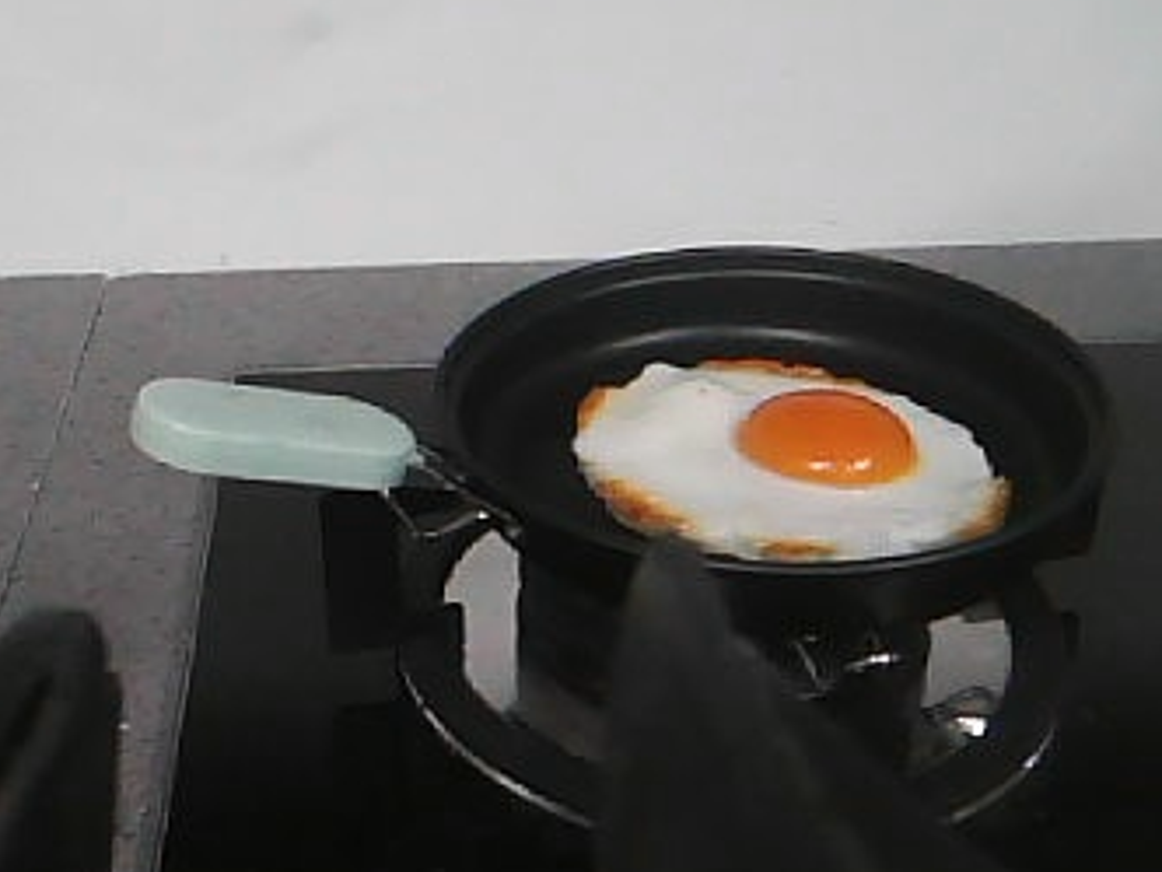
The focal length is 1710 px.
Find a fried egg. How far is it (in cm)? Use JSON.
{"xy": [750, 457], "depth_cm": 42.8}
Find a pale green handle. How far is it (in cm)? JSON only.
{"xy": [215, 428], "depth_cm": 36.7}
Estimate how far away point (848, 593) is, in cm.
36.2
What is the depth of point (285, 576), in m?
0.518
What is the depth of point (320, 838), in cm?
41.6
